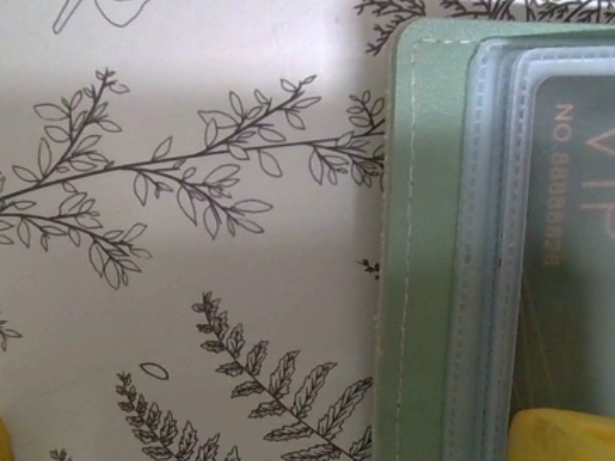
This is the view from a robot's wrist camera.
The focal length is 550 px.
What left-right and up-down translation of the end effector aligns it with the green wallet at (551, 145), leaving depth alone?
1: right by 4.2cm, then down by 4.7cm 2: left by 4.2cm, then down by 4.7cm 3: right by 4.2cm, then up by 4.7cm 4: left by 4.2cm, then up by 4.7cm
3
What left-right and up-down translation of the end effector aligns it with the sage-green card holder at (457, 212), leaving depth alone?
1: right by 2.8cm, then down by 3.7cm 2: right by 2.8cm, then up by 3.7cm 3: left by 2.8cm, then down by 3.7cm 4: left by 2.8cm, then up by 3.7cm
2
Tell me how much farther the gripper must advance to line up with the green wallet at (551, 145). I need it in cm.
1.1cm
